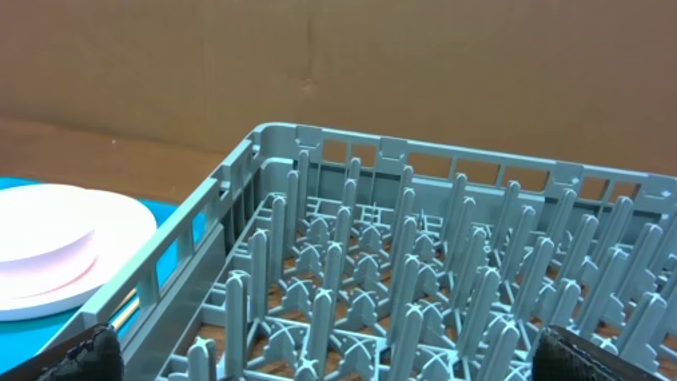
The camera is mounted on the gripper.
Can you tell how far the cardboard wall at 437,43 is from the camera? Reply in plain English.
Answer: About 53.0 centimeters from the camera.
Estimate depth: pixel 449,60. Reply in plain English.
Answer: Pixel 449,60 sits about 53.5 centimeters away.
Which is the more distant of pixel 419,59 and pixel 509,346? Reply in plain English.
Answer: That would be pixel 419,59.
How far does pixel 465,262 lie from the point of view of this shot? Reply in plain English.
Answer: About 34.4 centimeters.
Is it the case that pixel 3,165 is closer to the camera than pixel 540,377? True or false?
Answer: False.
